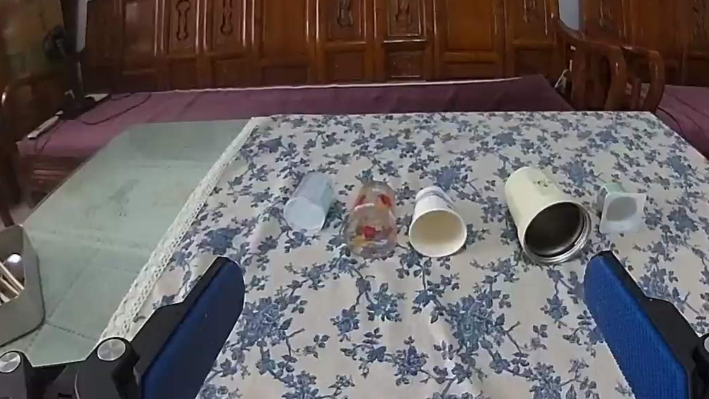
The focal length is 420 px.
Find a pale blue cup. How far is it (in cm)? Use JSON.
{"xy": [310, 202], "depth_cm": 56.2}
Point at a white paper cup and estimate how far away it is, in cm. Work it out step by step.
Position in the image: (437, 222)
Edges: (416, 194), (449, 255)
Size in the image = sqrt((449 - 416)^2 + (255 - 194)^2) = 69 px
Real size: about 9.1 cm
Depth = focal length * real size / size in the image = 420 * 9.1 / 69 = 55.4 cm
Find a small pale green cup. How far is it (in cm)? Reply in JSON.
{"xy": [621, 209], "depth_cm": 54.4}
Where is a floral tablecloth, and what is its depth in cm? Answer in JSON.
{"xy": [416, 346], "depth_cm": 39.9}
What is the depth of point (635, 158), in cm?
75.5
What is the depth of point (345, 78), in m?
1.58
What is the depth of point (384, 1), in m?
1.54
